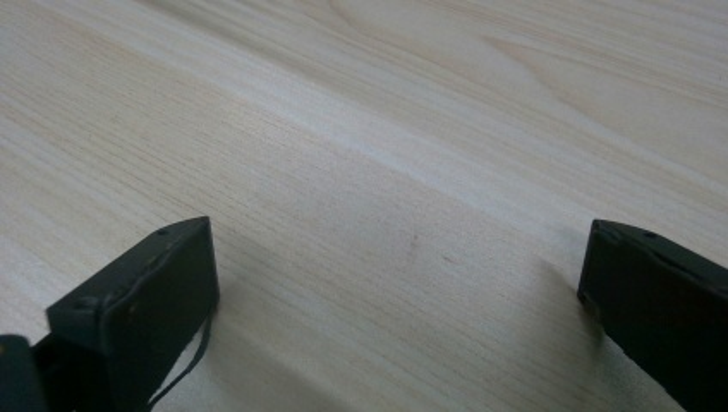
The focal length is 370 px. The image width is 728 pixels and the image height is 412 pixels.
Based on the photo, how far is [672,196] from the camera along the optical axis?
115 millimetres

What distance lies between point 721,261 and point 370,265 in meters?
0.100

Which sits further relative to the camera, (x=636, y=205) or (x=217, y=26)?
(x=217, y=26)

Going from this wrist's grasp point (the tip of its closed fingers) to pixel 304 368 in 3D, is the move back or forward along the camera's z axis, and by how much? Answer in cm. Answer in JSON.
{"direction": "back", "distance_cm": 1.8}

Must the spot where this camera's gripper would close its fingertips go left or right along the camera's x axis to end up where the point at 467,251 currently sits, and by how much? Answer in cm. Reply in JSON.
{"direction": "right", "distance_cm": 2.1}

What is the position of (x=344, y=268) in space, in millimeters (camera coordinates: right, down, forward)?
(-5, 18, 105)

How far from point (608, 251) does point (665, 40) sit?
0.392ft

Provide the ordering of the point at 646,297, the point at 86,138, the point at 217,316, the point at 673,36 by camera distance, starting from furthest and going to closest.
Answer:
the point at 673,36
the point at 86,138
the point at 217,316
the point at 646,297

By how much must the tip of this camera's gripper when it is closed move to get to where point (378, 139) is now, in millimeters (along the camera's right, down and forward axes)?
(-4, -28, 11)

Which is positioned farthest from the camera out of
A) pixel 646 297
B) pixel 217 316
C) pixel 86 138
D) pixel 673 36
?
pixel 673 36

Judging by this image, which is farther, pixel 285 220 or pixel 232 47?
pixel 232 47

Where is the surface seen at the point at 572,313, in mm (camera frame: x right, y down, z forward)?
(56, 29, 100)

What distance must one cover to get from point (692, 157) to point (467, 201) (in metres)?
0.077

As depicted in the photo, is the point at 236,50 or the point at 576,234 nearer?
the point at 576,234

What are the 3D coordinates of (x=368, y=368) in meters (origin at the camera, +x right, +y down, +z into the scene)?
(0.001, 0.041, 0.094)

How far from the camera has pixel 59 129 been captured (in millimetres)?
124

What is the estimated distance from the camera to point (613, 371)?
3.69 inches

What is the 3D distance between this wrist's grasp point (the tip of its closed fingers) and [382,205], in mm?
7

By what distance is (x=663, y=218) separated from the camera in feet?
0.366

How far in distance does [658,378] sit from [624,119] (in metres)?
0.093

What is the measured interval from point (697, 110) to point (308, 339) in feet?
0.495

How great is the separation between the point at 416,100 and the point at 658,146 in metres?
0.081

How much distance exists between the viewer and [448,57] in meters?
0.139

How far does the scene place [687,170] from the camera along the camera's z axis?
0.389 ft

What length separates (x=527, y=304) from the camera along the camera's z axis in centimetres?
10.1

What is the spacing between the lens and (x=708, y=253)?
0.107 meters

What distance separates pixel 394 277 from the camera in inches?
4.10
